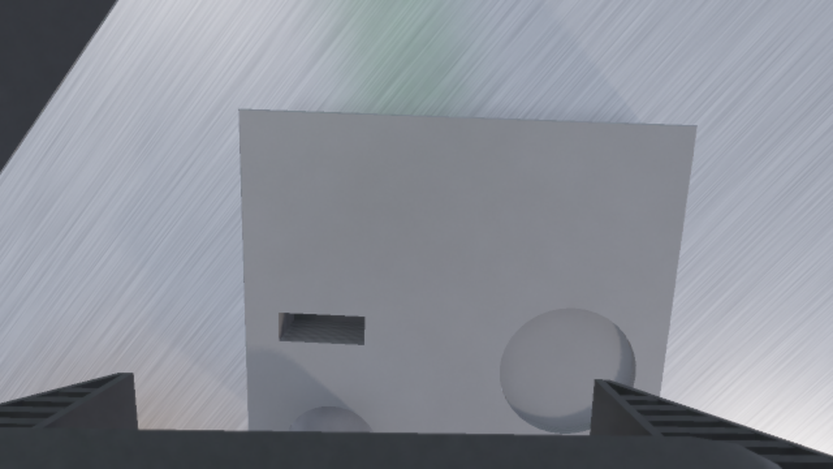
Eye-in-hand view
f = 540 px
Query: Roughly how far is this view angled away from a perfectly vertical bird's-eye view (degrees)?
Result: 12 deg.
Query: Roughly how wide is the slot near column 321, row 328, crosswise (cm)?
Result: 1.2 cm.
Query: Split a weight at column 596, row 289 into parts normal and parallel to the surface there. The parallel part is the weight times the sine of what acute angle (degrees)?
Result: 0 deg.
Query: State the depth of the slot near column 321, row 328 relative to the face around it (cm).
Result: 2.3 cm.
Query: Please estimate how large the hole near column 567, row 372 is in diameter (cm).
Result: 5.1 cm.
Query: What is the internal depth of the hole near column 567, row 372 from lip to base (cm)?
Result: 0.4 cm.
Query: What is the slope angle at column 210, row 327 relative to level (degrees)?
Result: 0 deg.
